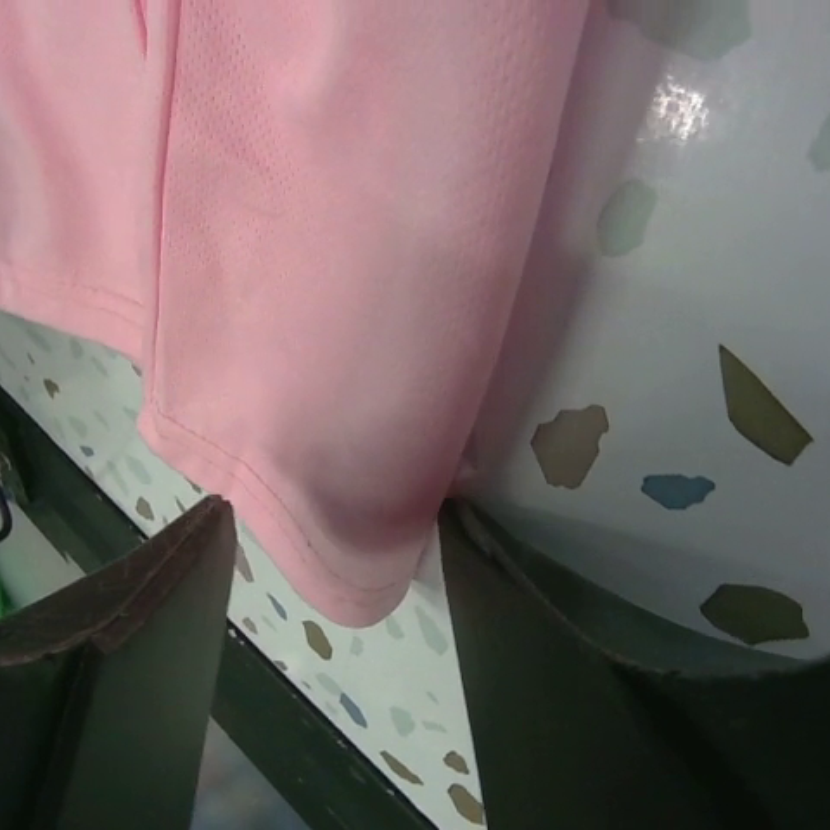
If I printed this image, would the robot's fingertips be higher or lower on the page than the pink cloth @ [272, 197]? The robot's fingertips are lower in the image.
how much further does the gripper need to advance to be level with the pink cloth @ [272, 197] About 3.4 centimetres, forward only.
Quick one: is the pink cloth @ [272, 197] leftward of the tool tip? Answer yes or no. yes
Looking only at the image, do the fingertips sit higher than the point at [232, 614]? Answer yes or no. Yes.
